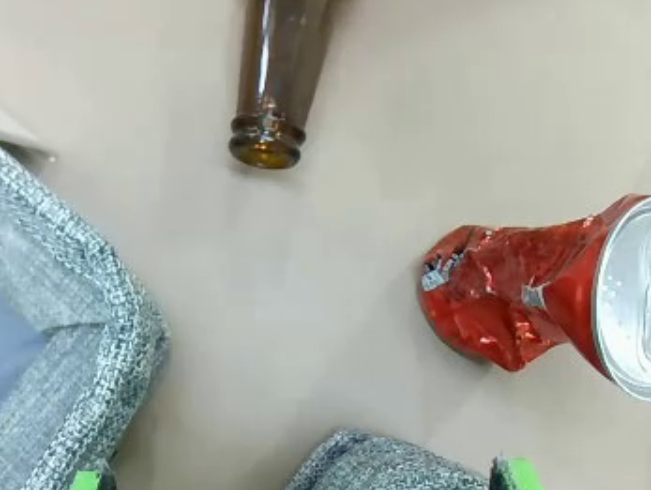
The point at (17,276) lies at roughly 200 millimeters from the camera.
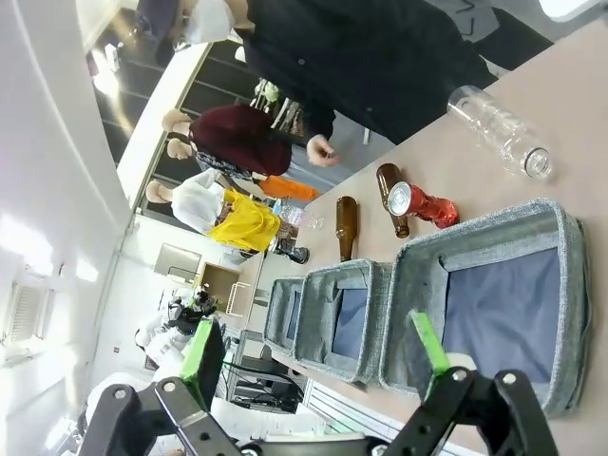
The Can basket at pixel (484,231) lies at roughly 396 millimeters from the camera.
